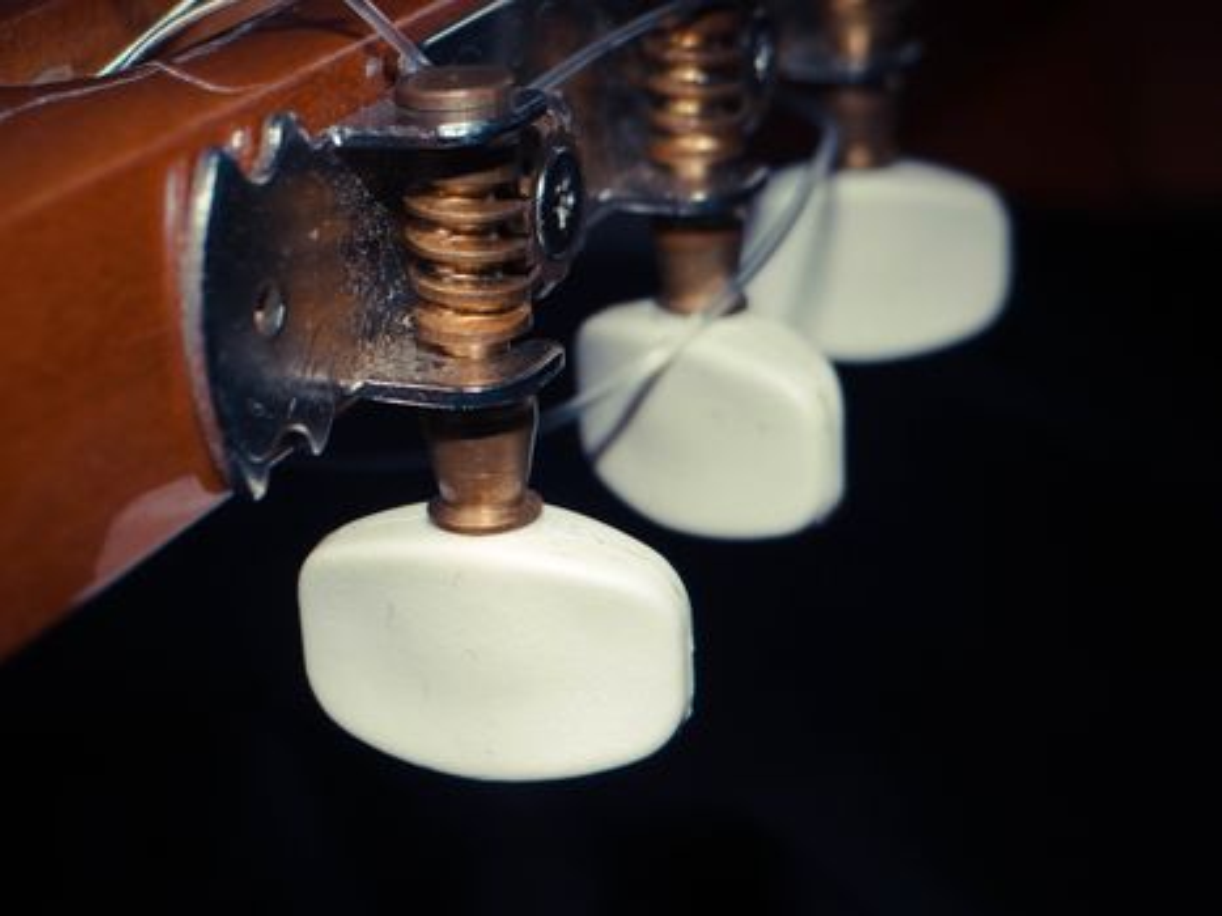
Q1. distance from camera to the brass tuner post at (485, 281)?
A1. Maybe 15.0 centimetres.

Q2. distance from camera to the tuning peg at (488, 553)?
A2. Maybe 15.3 centimetres.

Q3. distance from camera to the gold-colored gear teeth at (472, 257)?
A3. Maybe 14.8 centimetres.

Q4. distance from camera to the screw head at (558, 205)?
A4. Maybe 15.5 centimetres.

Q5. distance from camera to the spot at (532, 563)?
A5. Maybe 15.3 centimetres.

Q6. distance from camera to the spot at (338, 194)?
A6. Maybe 14.7 centimetres.

